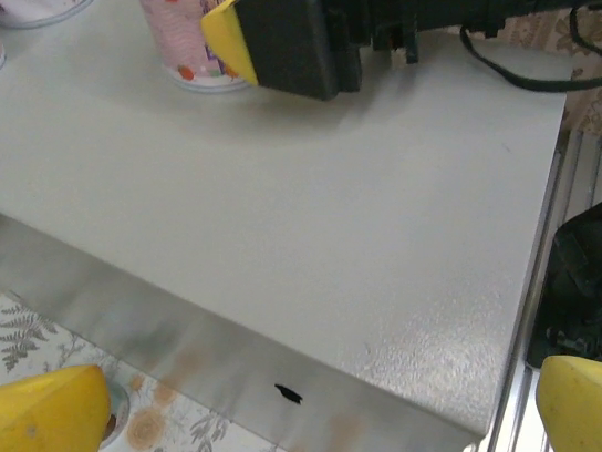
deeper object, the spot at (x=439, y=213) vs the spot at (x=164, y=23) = The spot at (x=164, y=23).
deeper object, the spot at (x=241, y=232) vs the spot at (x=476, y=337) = The spot at (x=241, y=232).
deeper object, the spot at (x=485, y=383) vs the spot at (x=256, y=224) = The spot at (x=256, y=224).
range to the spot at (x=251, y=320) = 15.5 cm.
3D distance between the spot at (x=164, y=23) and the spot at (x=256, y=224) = 11.2 cm.
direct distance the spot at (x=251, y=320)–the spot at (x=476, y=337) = 7.8 cm.
